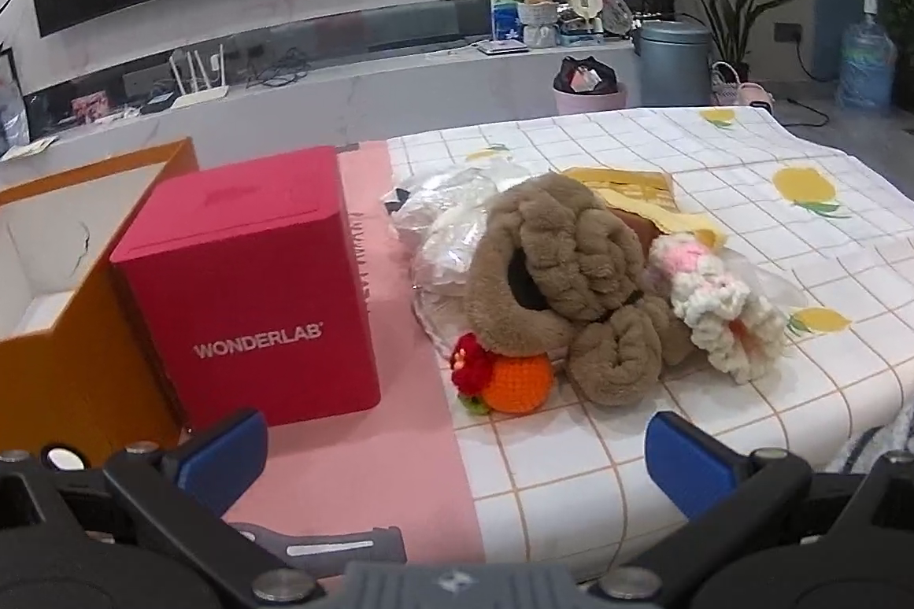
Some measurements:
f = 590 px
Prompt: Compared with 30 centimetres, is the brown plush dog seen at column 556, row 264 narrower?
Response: Yes.

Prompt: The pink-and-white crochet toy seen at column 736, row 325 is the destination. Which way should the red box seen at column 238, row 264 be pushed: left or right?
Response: Right.

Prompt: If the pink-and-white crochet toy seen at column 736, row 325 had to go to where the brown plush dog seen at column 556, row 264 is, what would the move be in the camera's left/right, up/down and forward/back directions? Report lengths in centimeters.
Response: Left 9.9 centimetres; up 3.1 centimetres; back 0.7 centimetres.

